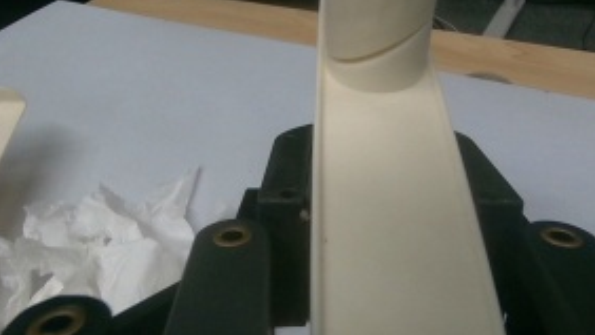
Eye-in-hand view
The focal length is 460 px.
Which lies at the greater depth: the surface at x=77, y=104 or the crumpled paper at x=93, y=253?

the surface at x=77, y=104

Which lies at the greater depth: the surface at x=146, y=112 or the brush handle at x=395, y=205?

the surface at x=146, y=112

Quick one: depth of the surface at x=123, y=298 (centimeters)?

21.5 centimeters

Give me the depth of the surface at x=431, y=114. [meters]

0.093 meters

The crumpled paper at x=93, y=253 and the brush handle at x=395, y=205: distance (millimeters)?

198 millimeters

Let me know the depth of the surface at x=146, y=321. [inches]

2.8 inches

